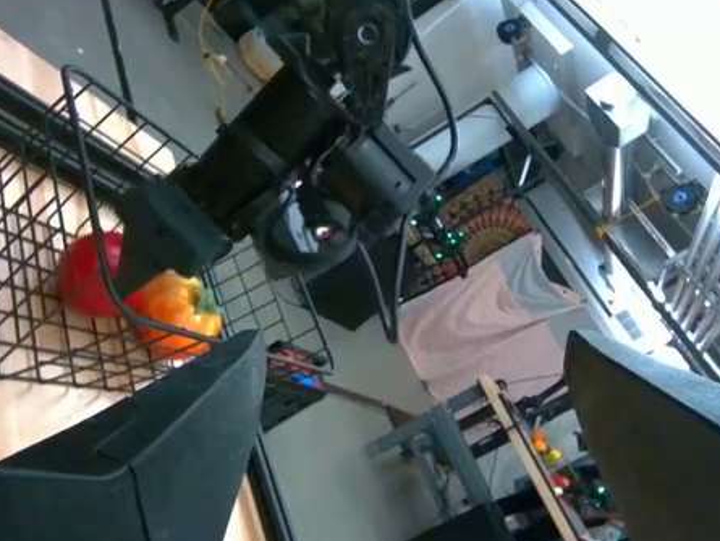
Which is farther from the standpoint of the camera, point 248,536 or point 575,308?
point 575,308

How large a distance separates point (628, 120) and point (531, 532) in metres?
2.908

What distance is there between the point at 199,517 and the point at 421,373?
4.261 m

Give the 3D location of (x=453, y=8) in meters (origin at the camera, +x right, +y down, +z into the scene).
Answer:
(0.883, -2.452, 4.887)

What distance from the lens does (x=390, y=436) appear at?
3.092 metres

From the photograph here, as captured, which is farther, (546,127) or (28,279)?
(546,127)

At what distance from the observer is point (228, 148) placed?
365mm

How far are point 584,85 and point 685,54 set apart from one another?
1.193 meters

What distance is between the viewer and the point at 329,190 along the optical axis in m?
0.383

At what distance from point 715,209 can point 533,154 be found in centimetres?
161.4

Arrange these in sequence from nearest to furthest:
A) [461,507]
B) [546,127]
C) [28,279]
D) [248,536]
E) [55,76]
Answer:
1. [28,279]
2. [248,536]
3. [55,76]
4. [461,507]
5. [546,127]

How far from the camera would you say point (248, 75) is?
16.255 feet

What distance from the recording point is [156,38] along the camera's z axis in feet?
11.954

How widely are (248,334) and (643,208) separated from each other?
193.12 inches

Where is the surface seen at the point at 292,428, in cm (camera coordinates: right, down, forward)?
(-31.6, 74.0, 248.9)

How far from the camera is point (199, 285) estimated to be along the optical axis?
495 mm

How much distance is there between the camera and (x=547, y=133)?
4.720 metres

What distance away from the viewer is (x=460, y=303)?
13.781 ft

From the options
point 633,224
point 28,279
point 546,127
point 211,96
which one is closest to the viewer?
point 28,279

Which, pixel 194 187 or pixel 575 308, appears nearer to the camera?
pixel 194 187

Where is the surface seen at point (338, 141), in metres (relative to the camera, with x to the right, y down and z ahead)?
(-0.015, -0.091, 0.375)

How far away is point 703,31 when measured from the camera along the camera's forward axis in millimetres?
2937

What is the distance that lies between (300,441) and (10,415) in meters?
2.274
